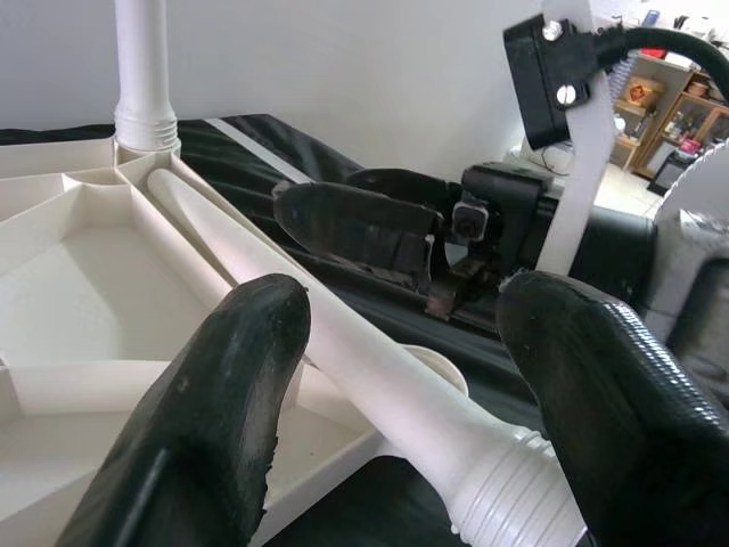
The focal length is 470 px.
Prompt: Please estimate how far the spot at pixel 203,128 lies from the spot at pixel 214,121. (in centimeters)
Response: 2.7

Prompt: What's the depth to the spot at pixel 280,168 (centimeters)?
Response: 48.2

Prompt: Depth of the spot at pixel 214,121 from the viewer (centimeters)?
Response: 53.8

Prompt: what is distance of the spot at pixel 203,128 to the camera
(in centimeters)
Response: 51.6

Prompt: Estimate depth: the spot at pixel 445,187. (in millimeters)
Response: 160

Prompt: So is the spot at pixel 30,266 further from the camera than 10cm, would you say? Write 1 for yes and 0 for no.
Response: 1

